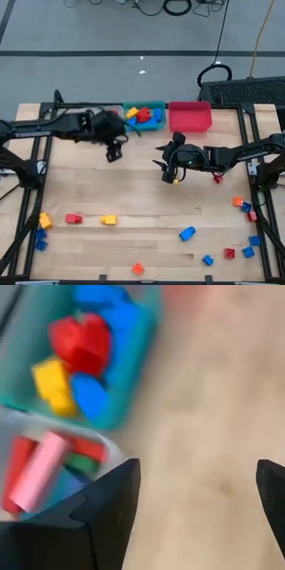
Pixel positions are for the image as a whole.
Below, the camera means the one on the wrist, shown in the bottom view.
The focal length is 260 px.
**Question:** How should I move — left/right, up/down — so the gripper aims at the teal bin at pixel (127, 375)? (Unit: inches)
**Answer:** 2.3 inches to the left / 0.7 inches up

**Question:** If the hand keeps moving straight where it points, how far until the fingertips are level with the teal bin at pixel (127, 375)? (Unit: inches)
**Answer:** 6.4 inches

